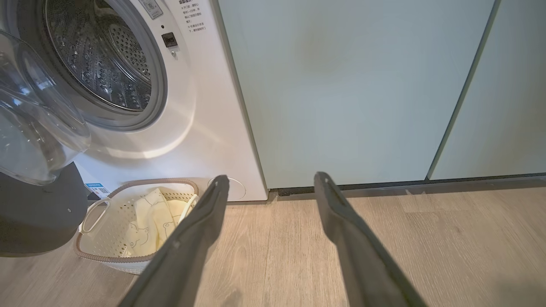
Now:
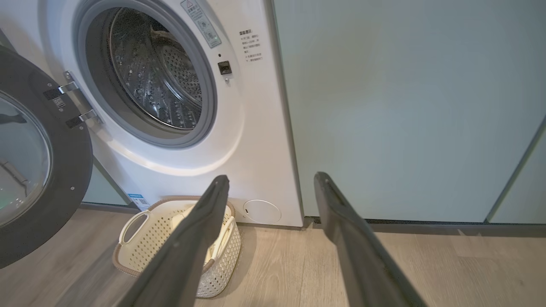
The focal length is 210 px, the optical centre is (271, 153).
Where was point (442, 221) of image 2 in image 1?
[390, 183]
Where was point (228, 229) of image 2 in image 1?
[191, 206]
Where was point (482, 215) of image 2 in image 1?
[423, 173]
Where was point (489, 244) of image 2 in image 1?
[433, 200]
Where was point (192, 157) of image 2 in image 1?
[149, 138]
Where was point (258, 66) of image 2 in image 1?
[202, 36]
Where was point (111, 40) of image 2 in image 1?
[49, 17]
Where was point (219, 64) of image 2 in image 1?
[163, 36]
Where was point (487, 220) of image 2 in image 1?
[427, 178]
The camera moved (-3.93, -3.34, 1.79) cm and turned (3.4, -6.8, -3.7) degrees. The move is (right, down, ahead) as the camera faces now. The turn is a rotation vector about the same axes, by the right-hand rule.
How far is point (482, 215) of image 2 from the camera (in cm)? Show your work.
Match in image 1: (423, 173)
Lens distortion: too large to triangulate
Estimated depth ≈ 45.1 cm
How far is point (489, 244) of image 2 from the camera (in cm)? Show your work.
Match in image 1: (433, 200)
Lens distortion: too large to triangulate
Estimated depth ≈ 49.7 cm
